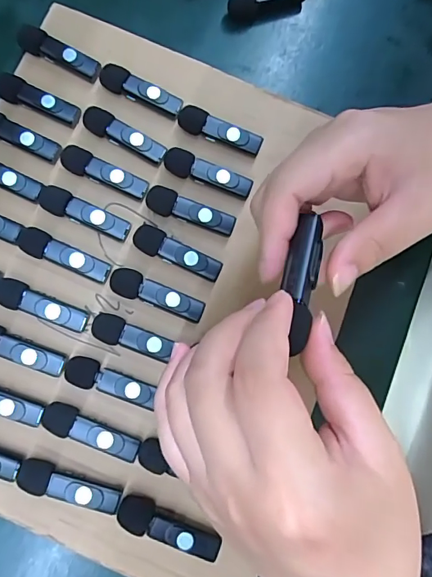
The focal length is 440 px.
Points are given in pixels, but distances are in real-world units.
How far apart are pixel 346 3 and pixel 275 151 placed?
0.15 meters

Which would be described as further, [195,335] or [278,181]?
[195,335]

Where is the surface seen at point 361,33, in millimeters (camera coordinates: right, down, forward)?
(118, -213, 359)

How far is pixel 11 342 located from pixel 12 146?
0.14m

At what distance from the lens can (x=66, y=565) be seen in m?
0.29

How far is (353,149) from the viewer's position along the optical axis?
7.50 inches

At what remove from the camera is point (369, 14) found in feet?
1.18

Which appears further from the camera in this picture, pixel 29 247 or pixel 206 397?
pixel 29 247

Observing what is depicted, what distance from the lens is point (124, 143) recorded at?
305mm

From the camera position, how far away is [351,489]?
0.509ft

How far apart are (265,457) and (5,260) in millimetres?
234

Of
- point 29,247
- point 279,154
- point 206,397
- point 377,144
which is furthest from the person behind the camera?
point 279,154

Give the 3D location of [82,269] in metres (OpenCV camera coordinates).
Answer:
(-0.092, -0.015, 0.290)

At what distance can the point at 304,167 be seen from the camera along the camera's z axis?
0.19 metres

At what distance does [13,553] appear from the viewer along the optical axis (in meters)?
0.28

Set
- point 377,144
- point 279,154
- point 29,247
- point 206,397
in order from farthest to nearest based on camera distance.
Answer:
1. point 279,154
2. point 29,247
3. point 377,144
4. point 206,397

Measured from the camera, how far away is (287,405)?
5.95 inches

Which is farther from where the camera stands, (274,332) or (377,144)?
(377,144)

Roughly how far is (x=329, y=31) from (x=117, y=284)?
0.888 feet

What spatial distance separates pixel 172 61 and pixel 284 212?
0.21 m

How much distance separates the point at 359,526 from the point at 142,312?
0.629ft

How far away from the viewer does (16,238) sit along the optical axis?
0.29 m

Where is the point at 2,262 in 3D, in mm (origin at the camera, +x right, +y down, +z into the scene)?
(-153, -20, 297)
